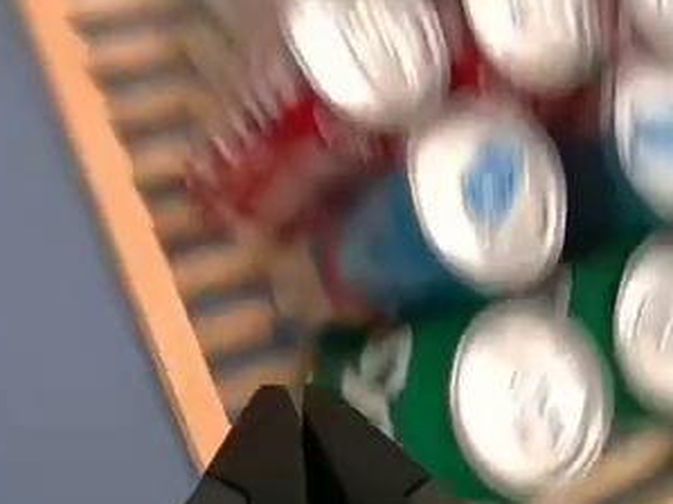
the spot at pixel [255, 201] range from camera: 28.4 cm
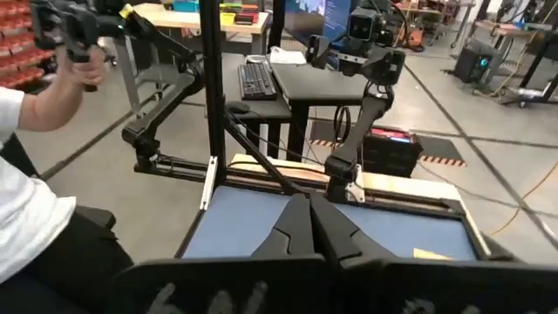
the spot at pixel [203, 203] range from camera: 84.3 cm
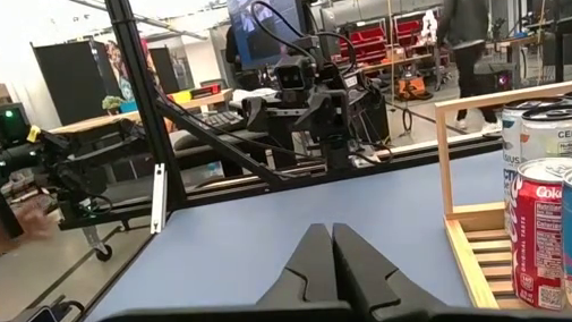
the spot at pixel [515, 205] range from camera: 30.4 cm
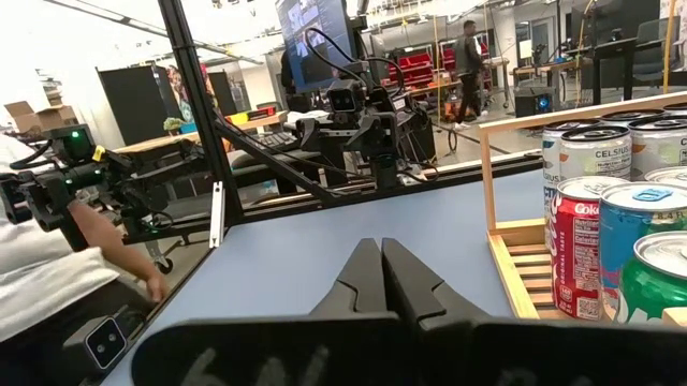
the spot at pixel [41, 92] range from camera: 367.0 cm
